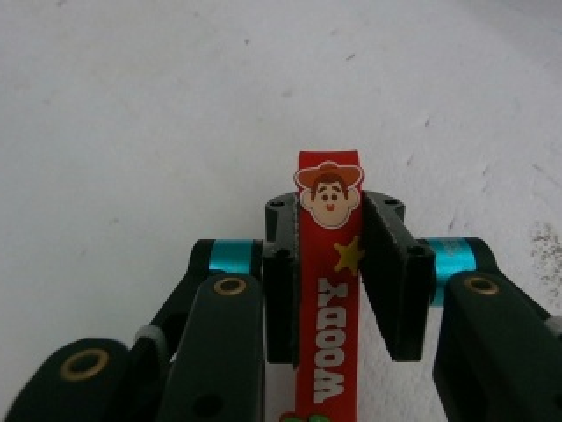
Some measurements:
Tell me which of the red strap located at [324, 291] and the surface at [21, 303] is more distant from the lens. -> the surface at [21, 303]
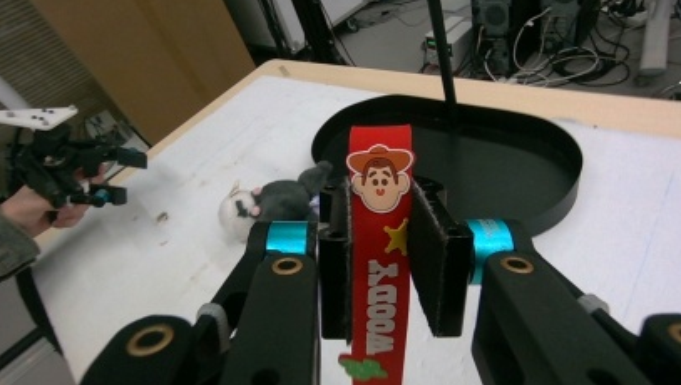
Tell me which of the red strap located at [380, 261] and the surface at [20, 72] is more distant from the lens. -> the surface at [20, 72]
